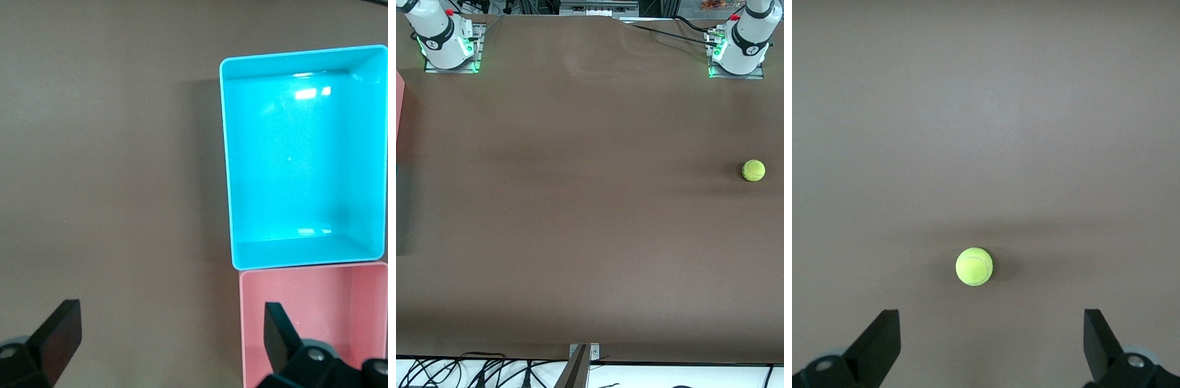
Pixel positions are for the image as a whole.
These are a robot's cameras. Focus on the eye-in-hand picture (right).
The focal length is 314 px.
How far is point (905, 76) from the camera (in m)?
0.545
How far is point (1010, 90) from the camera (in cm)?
55.2
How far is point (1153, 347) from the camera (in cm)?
62.2
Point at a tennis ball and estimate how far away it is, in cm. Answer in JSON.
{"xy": [974, 265], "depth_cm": 54.5}
